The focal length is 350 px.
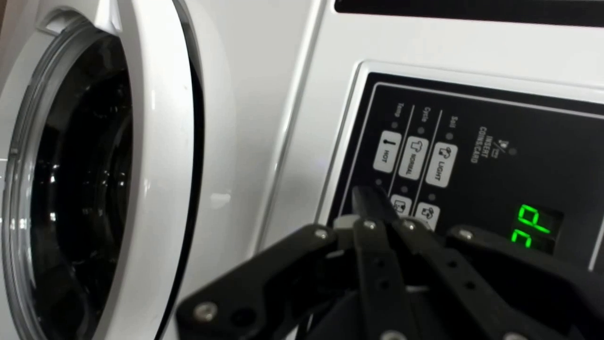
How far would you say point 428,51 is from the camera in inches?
7.37

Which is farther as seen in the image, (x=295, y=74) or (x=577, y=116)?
(x=295, y=74)

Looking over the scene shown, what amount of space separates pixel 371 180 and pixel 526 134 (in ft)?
0.26

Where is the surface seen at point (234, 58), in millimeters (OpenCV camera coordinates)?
(-53, -85, 260)

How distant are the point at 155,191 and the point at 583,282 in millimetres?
240

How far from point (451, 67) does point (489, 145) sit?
0.148 ft

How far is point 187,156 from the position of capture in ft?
0.87

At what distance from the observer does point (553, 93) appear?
0.527 feet

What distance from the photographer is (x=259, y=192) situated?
0.765 ft

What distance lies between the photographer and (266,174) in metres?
0.23

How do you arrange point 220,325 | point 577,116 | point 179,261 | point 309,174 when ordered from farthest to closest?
point 179,261, point 309,174, point 577,116, point 220,325

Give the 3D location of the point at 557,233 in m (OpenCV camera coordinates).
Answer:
(0.115, 0.028, 0.158)

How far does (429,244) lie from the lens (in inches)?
4.41

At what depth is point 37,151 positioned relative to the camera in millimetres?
461

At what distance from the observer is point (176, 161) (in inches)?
10.21

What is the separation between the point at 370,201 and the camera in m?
0.15

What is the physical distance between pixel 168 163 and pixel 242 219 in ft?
0.23

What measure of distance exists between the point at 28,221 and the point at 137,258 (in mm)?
321

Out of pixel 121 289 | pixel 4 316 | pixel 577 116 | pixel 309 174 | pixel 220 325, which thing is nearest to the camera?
pixel 220 325

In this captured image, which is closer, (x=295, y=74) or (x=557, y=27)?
(x=557, y=27)

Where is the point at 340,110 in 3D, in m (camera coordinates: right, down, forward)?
(0.021, -0.037, 0.209)

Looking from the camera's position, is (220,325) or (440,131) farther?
(440,131)

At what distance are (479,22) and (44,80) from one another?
0.50m
